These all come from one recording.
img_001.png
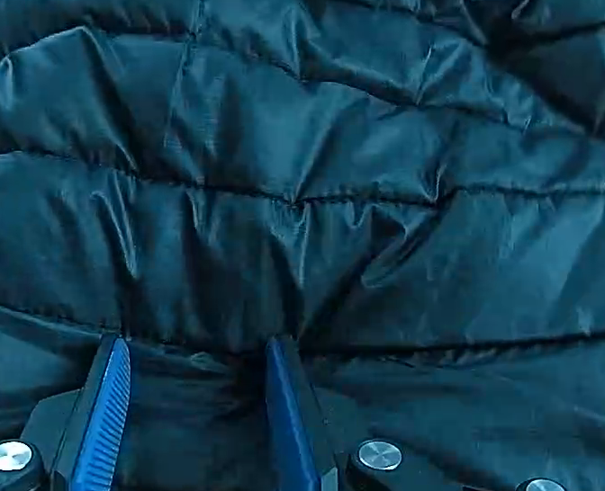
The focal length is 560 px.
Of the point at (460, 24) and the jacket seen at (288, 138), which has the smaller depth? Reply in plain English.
Checking the point at (460, 24) against the jacket seen at (288, 138), the one with less depth is the jacket seen at (288, 138).
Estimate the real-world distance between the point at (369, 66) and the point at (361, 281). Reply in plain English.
From the point at (369, 66) to the point at (361, 281) it is 5.5 centimetres.
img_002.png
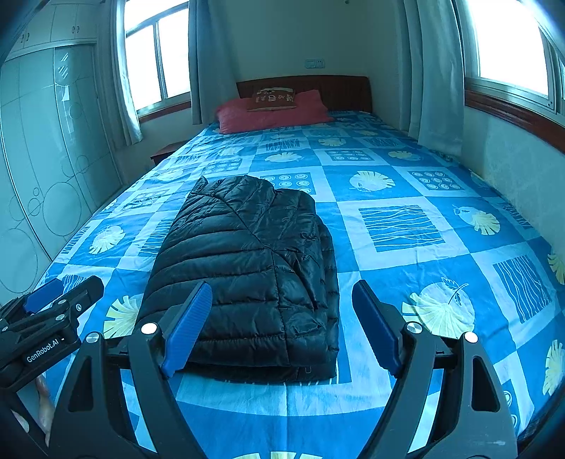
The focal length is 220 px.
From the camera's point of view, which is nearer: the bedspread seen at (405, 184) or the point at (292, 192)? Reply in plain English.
When the bedspread seen at (405, 184) and the point at (292, 192) are compared by distance to the camera, the closer is the point at (292, 192).
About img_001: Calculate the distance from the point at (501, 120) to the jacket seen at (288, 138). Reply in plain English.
The distance separating the point at (501, 120) and the jacket seen at (288, 138) is roughly 6.3 centimetres.
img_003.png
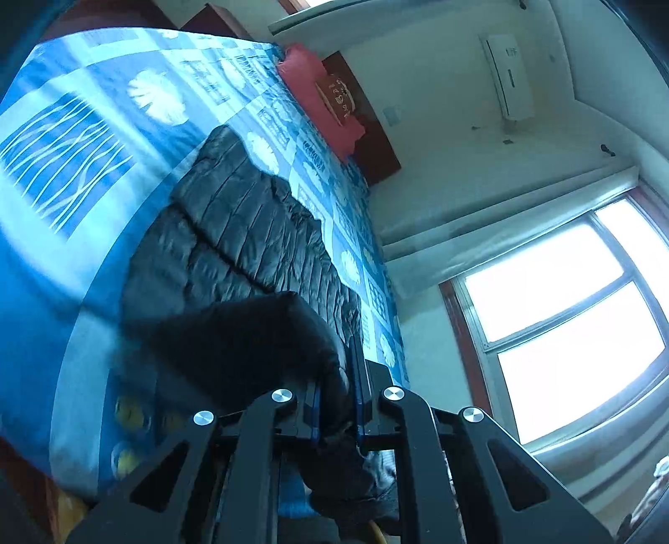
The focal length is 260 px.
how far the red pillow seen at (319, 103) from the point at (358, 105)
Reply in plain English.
The real-world distance between the red pillow seen at (319, 103) and the point at (358, 105) is approximately 51.3 centimetres.
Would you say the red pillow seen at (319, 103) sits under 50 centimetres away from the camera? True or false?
False.
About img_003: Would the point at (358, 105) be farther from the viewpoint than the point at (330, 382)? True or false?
True.
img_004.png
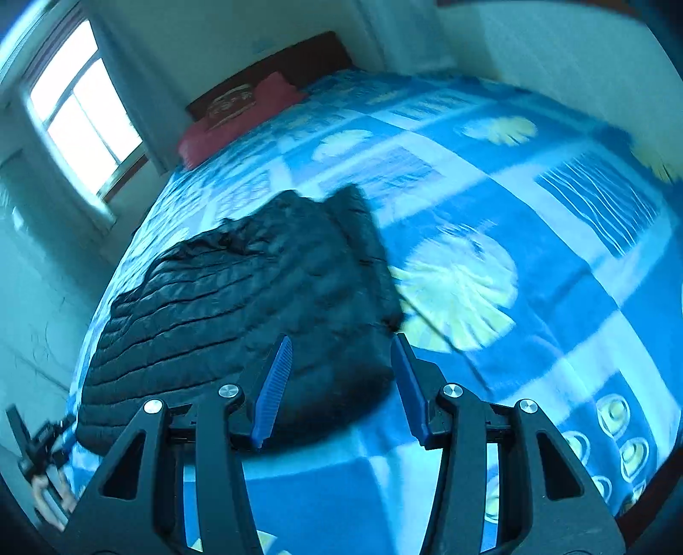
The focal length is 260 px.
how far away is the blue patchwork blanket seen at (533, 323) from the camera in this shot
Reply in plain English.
The blue patchwork blanket seen at (533, 323) has a depth from the camera of 16.2 centimetres.
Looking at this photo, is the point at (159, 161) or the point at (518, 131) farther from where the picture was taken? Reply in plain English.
In terms of distance to the camera, between the point at (159, 161) and the point at (518, 131) the larger belongs to the point at (159, 161).
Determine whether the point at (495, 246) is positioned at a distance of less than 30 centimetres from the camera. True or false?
True.
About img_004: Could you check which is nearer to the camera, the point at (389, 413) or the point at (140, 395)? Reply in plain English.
Out of the point at (389, 413) and the point at (140, 395), closest to the camera is the point at (389, 413).
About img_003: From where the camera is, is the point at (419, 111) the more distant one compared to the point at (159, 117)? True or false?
True.
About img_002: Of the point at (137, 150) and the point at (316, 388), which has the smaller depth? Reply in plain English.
The point at (137, 150) and the point at (316, 388) differ in depth, and the closer of them is the point at (316, 388).
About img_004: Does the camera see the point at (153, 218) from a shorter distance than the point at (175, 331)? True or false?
False.
